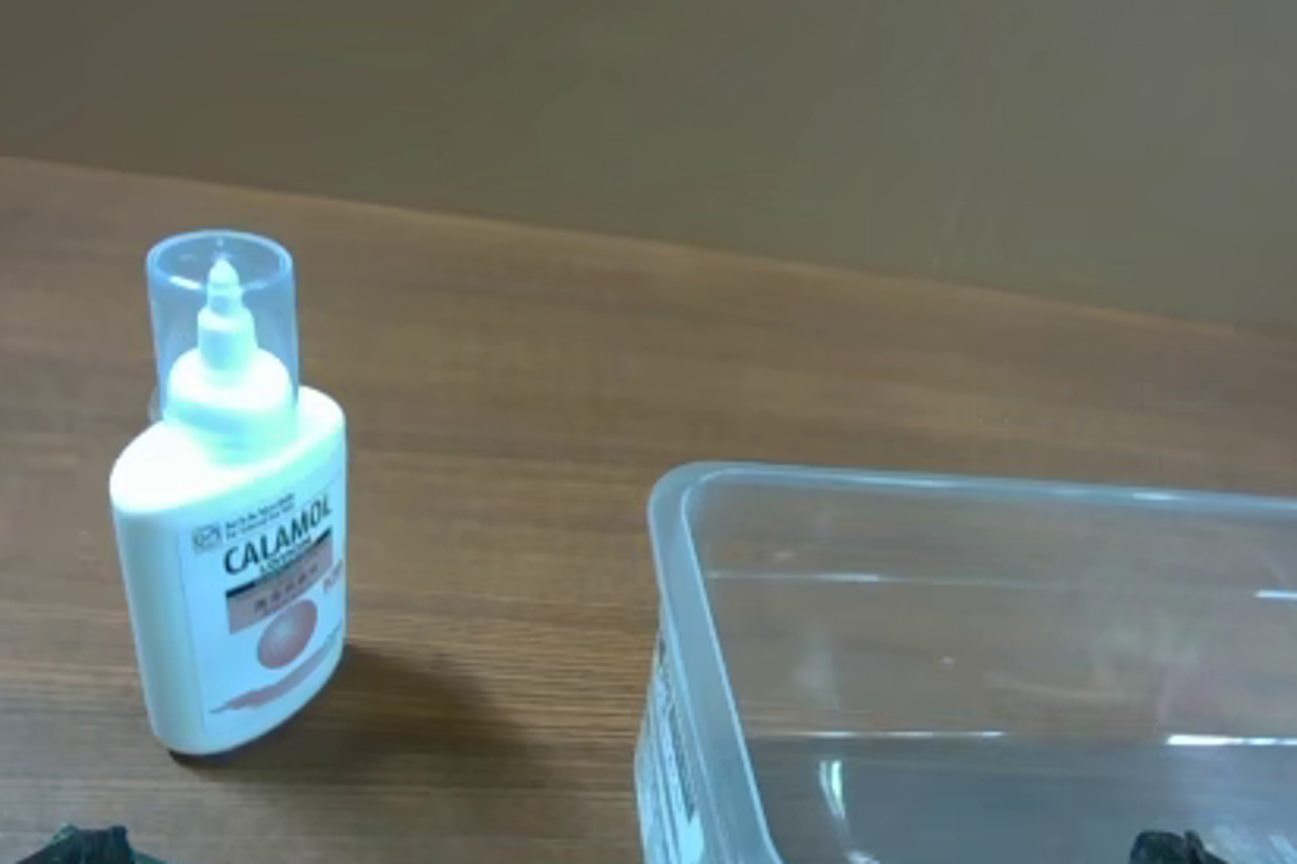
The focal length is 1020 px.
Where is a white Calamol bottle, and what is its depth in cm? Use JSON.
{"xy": [230, 475], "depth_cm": 22.9}
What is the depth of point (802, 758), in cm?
31.4
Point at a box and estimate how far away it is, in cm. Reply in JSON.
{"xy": [997, 673], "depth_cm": 30.0}
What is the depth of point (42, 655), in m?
0.298
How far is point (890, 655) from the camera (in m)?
0.294
